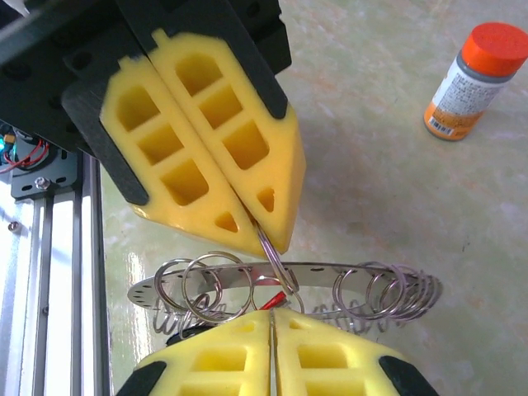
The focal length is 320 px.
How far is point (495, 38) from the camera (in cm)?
27.7
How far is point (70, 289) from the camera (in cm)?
29.4
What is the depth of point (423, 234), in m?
0.31
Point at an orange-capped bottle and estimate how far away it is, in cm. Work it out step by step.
Position in the image: (493, 53)
Endpoints: (453, 63), (495, 96)
Size in pixels = √((495 − 453)² + (96 − 63)²) = 53 px
Physical size ≈ 4.9 cm
Distance = focal length × physical size ÷ size in pixels = 320 × 4.9 ÷ 53 = 29.6 cm
